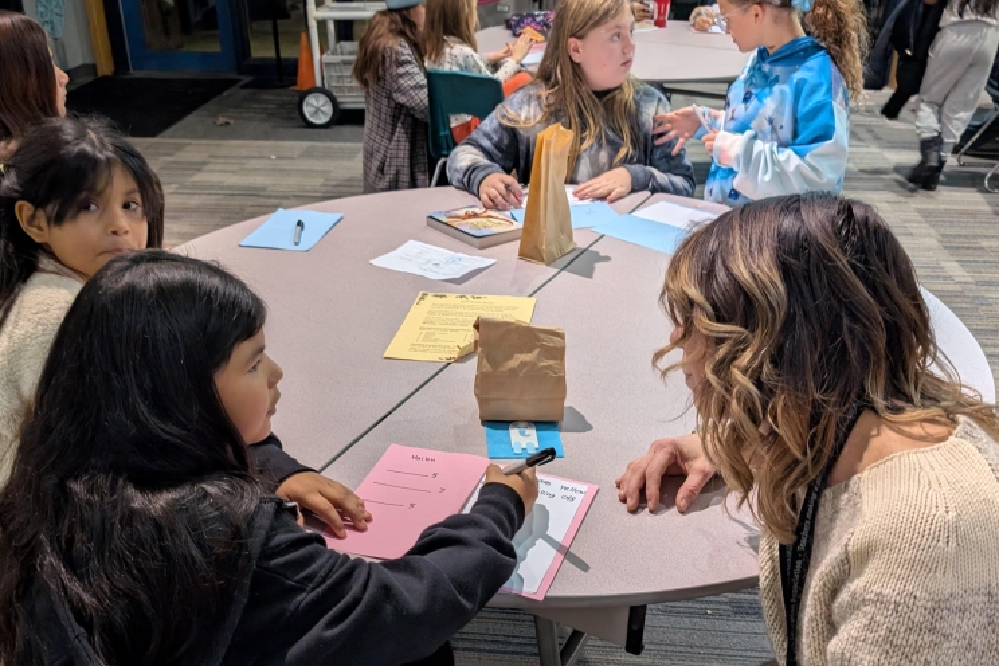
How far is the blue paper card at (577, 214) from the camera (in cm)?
237.5
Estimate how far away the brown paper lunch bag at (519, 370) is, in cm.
142.5
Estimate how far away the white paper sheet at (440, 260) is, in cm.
209.4
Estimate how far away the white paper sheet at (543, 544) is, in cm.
123.5
